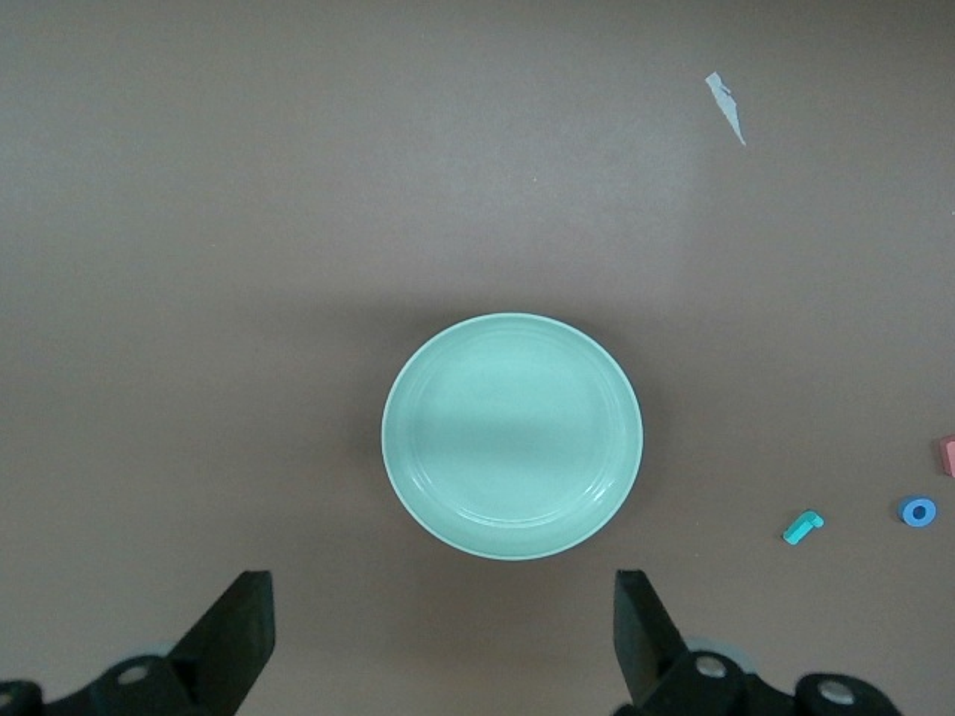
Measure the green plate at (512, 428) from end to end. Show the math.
Physical size ≈ 19.7 cm
Opposite edges: (382, 436), (642, 436)
Size in pixels = 642 - 382 = 260 px
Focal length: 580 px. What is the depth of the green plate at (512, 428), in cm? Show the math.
Distance from the camera = focal length * physical size / size in pixels = 580 * 19.7 / 260 = 43.9 cm
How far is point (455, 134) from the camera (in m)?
0.42
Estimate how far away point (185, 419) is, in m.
0.47
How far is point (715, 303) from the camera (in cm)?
43.5
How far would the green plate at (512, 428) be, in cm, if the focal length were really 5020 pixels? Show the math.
Distance from the camera = focal length * physical size / size in pixels = 5020 * 19.7 / 260 = 380.4 cm
